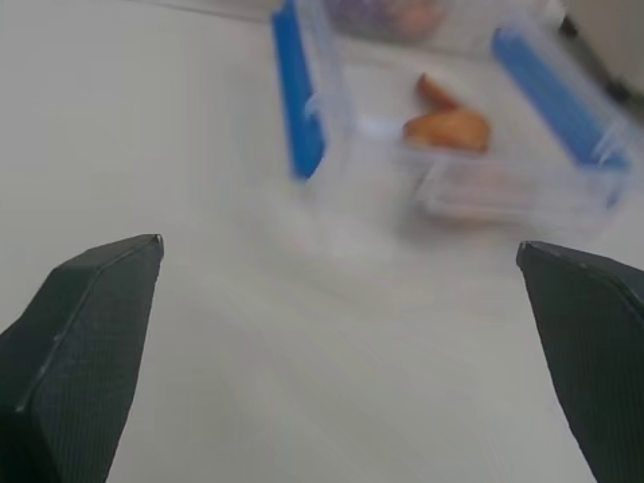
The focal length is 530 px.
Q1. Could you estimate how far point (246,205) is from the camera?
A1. 21.1 cm

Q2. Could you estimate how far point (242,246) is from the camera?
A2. 19.5 cm

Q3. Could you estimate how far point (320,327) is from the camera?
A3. 17.5 cm

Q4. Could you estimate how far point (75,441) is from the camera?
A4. 6.4 cm

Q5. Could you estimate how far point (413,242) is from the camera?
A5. 21.1 cm

